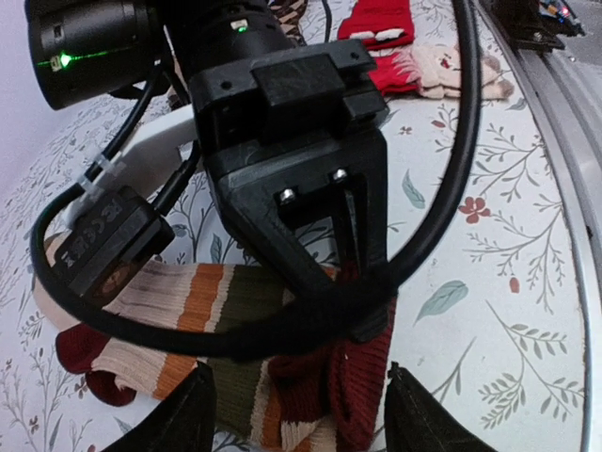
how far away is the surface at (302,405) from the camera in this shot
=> approx. 11.1 centimeters
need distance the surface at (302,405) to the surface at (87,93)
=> approx. 17.0 centimeters
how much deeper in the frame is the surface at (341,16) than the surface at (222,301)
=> approx. 23.4 centimeters
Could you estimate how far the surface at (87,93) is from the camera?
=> approx. 12.5 centimeters
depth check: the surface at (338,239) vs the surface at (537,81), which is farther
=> the surface at (537,81)
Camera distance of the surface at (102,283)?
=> approx. 10.4 centimeters
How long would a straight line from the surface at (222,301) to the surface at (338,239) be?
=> approx. 6.7 centimeters
